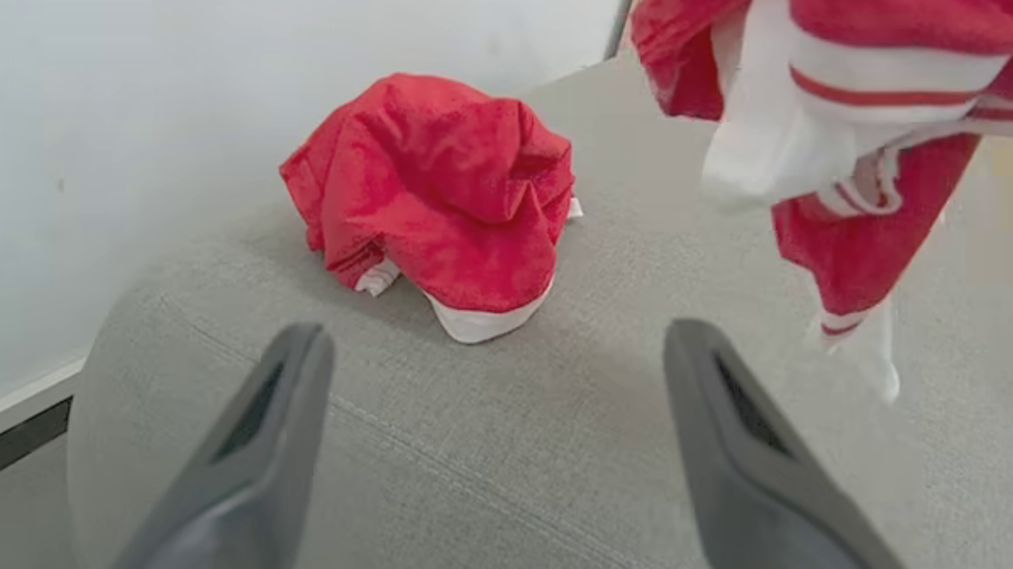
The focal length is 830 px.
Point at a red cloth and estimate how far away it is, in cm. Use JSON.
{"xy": [429, 178], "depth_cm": 45.4}
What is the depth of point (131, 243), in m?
0.762
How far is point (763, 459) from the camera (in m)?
0.081
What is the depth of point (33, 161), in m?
0.633
